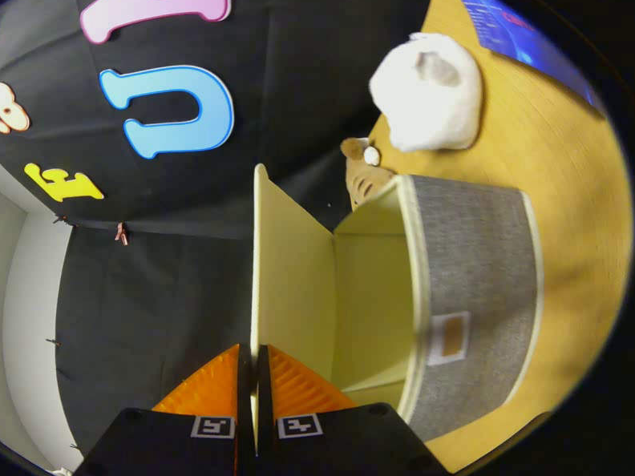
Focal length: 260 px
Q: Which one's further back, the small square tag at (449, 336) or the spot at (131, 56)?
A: The spot at (131, 56).
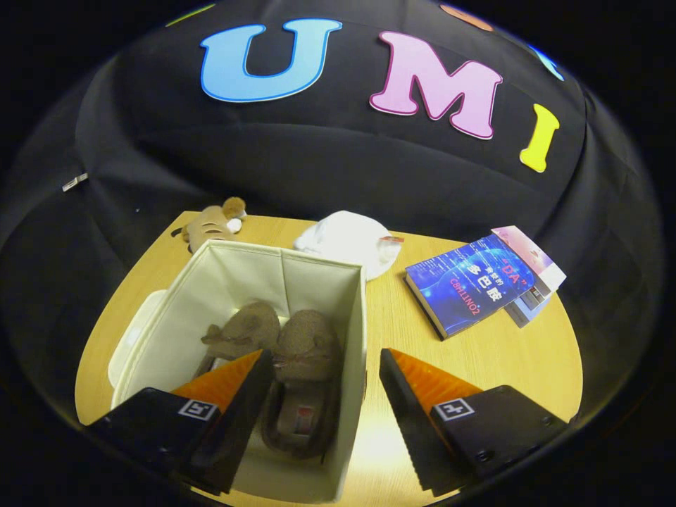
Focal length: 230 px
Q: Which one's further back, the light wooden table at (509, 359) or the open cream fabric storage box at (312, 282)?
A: The light wooden table.
